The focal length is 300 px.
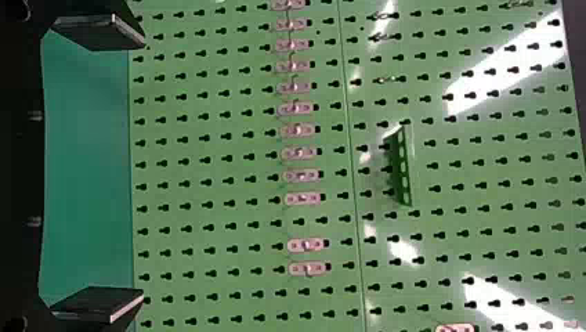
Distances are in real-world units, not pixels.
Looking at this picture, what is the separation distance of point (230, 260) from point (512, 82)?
0.74 m

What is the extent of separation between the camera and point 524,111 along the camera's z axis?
25.52 inches

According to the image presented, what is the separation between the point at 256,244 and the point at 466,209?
46.4 cm

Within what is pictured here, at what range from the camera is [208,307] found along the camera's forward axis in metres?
0.65

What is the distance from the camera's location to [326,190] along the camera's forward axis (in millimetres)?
654

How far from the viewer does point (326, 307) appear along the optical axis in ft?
2.08

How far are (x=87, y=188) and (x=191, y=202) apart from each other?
0.646 feet

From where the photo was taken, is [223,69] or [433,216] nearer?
[433,216]

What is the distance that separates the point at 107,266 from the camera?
58.0cm

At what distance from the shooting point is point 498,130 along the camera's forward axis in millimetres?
648

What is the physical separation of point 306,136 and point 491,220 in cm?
43.7

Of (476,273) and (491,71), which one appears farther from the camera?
(491,71)

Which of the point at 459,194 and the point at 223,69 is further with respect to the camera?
the point at 223,69

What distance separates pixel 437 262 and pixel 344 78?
44.7cm

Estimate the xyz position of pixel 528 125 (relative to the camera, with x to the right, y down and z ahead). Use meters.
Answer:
(0.512, -0.095, 0.646)

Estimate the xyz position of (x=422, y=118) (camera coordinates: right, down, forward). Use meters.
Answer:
(0.282, -0.111, 0.656)

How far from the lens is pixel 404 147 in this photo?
0.59m

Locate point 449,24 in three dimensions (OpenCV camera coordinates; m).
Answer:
(0.352, -0.328, 0.670)

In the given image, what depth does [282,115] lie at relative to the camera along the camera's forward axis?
669 millimetres

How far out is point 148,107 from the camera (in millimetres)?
685

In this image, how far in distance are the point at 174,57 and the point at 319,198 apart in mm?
467
